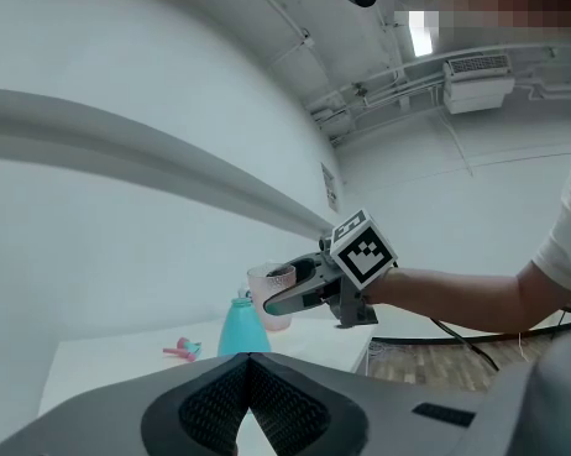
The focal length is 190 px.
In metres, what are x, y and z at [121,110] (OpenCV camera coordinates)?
(-0.524, -0.439, 0.453)

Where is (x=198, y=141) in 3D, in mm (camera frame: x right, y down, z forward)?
(-351, -382, 721)

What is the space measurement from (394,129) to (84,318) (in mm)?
3648

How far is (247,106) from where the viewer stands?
1.139 m

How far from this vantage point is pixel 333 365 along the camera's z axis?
28.1 centimetres

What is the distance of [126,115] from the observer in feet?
1.535

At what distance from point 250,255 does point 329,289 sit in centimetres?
84.3

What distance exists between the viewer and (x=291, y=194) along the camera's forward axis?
130.9cm

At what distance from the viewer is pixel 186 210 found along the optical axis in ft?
2.477

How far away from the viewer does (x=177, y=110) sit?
662 mm

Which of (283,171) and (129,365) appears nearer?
(129,365)

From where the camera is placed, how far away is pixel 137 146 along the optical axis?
59.4 cm

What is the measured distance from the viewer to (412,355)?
5.493ft

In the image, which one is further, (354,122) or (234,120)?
(354,122)

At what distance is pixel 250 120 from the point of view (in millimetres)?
1119

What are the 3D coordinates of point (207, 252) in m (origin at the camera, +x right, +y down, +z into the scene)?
(-0.358, 0.107, 0.797)

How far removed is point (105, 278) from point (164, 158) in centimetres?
55.4

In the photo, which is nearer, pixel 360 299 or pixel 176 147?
pixel 360 299

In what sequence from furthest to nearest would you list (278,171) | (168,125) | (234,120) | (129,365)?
(278,171), (234,120), (168,125), (129,365)

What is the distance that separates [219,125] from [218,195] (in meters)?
0.359

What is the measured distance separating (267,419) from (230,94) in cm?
135.9

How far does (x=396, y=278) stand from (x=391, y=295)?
0.088 ft

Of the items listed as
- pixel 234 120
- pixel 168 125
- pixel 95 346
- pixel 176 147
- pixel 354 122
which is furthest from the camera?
pixel 354 122
